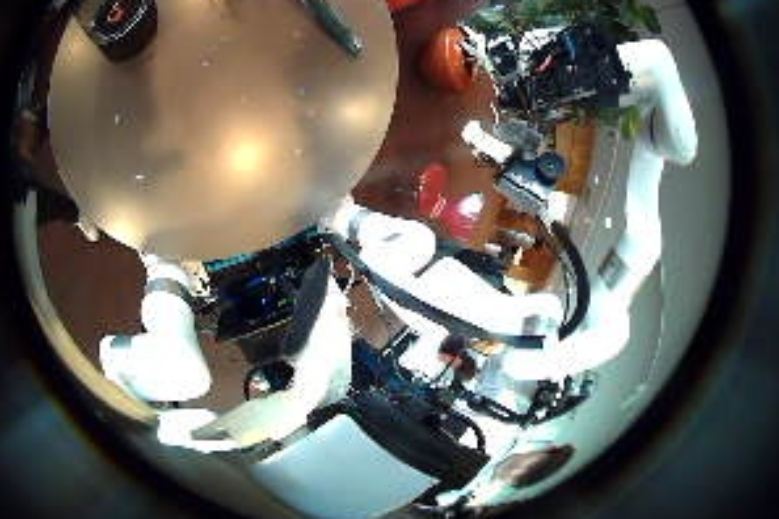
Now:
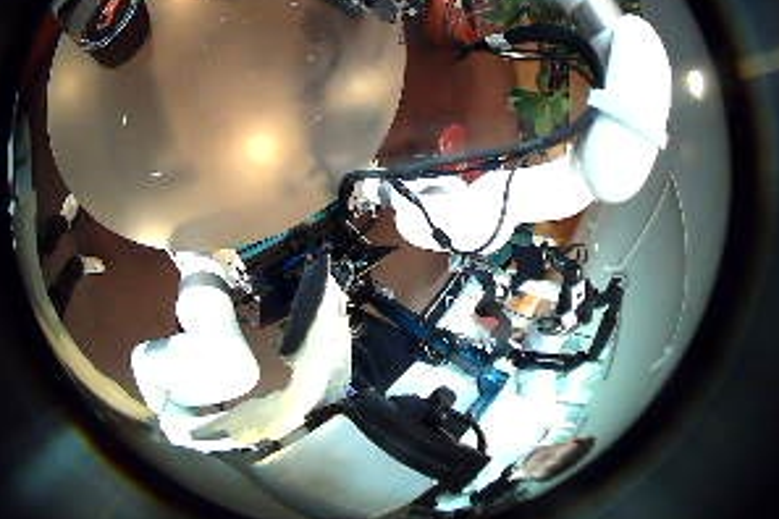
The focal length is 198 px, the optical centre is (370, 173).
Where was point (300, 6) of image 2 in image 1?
[301, 36]
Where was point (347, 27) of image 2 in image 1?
[344, 61]
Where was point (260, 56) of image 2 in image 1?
[259, 78]
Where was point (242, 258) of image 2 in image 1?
[207, 270]
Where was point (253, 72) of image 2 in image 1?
[249, 92]
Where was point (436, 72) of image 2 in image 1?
[427, 111]
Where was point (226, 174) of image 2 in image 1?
[207, 187]
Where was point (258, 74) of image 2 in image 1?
[254, 96]
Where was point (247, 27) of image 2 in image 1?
[252, 47]
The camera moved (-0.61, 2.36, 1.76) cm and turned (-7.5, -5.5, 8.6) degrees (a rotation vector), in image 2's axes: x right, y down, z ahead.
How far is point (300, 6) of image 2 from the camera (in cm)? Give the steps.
Same point in image 1: (301, 36)
Lens distortion: too large to triangulate
Depth ≈ 32.1 cm
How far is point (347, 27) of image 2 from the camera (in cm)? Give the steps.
Same point in image 1: (344, 61)
Lens distortion: too large to triangulate
Depth ≈ 40.2 cm
